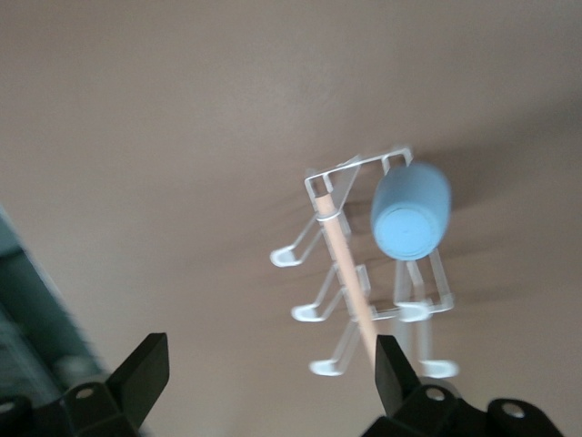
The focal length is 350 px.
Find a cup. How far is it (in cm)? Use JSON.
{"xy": [412, 210], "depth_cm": 28.1}
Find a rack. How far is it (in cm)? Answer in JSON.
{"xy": [347, 269], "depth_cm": 30.2}
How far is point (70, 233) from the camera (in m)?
0.646
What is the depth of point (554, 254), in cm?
41.8
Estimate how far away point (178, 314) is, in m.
0.647
